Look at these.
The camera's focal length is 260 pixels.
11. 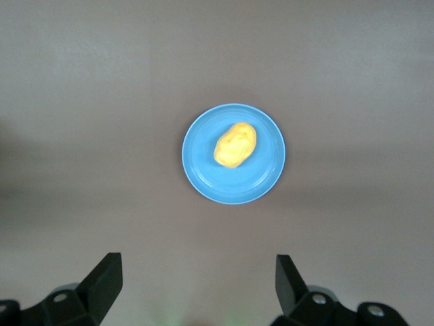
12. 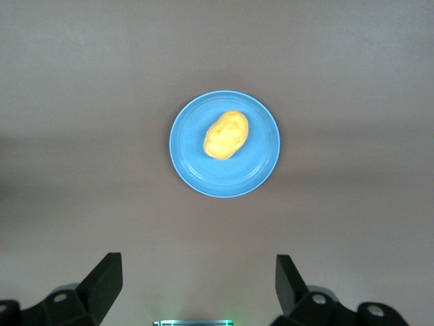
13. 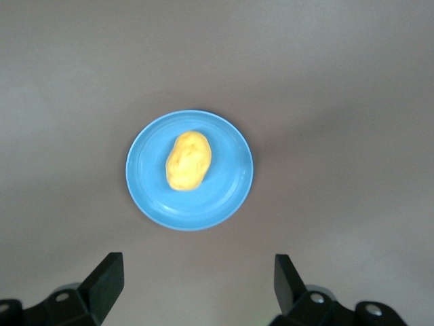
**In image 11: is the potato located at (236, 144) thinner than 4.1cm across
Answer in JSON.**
{"answer": false}

